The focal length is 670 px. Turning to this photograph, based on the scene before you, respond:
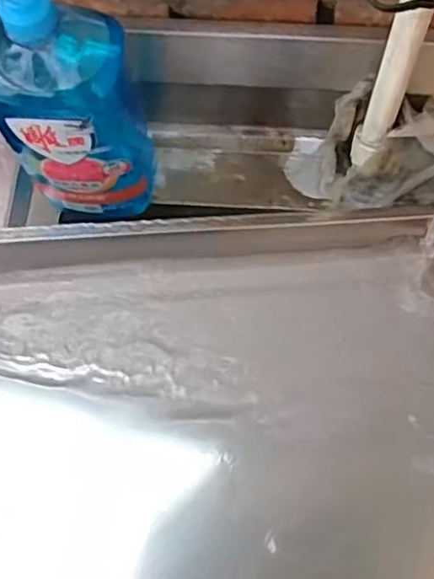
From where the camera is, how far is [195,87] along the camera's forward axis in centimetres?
66.5

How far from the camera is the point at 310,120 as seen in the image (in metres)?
0.660

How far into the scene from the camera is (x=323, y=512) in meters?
0.511

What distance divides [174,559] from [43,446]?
0.412ft

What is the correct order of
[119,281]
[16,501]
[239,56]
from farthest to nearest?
[239,56]
[119,281]
[16,501]

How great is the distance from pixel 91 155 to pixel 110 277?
99 millimetres

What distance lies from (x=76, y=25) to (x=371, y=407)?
1.205 ft

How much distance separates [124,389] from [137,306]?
0.223ft

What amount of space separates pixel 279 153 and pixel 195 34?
144 mm

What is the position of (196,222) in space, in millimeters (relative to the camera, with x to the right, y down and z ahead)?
(-16, -54, 540)

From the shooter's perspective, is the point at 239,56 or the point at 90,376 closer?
the point at 90,376

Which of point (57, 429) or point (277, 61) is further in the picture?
point (277, 61)

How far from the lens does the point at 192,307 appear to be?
0.549 meters

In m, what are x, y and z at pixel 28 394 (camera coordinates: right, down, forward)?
(-0.140, 0.078, 0.510)

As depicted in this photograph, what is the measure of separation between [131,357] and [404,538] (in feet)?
0.819

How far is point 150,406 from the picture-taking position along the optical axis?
524 millimetres

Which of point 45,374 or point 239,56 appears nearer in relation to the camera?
point 45,374

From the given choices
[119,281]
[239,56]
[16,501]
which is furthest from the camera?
[239,56]

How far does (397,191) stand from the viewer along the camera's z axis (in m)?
0.625

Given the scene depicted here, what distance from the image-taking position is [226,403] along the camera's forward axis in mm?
528

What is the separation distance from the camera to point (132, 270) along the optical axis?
21.87 inches

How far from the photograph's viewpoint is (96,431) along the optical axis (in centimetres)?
51.4

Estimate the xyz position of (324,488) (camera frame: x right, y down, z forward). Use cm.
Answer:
(8.2, 15.2, 51.6)
